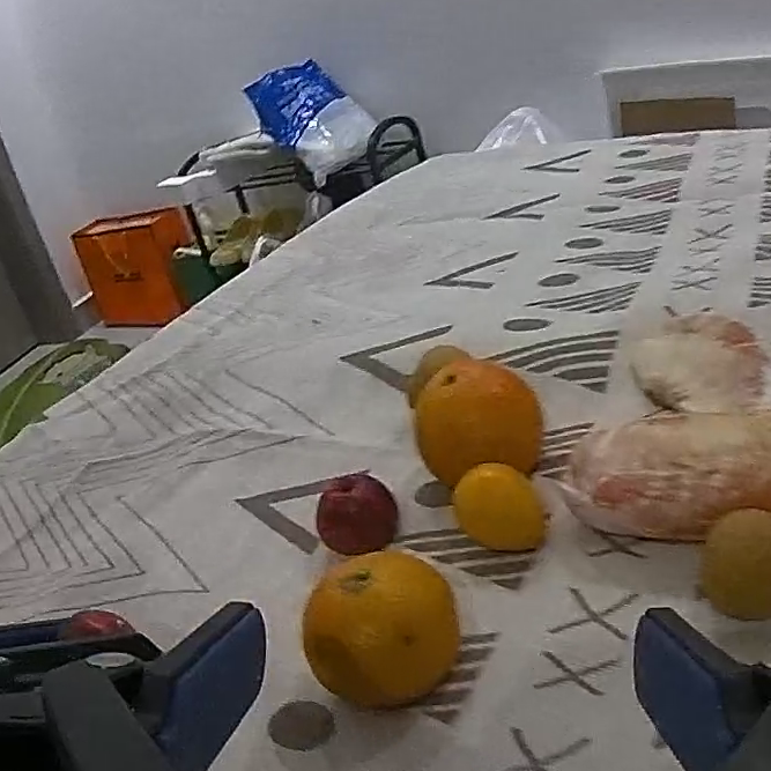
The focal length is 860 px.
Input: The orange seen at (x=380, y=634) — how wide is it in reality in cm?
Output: Approximately 3.6 cm.
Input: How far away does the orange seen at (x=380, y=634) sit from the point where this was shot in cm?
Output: The camera is 18.8 cm from the orange seen at (x=380, y=634).
